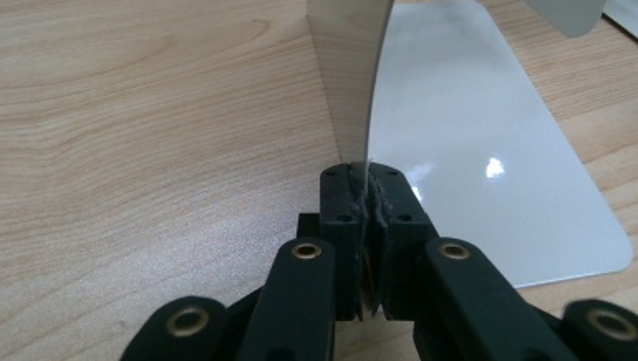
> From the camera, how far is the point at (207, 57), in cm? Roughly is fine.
around 15 centimeters
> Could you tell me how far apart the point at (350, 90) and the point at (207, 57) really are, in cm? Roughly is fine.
around 9 centimeters
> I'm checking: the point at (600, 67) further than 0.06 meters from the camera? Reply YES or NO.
YES
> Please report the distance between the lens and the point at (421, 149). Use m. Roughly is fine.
around 0.13 meters
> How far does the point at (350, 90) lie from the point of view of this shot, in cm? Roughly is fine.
around 9 centimeters
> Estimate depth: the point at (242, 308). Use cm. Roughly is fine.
around 6 centimeters
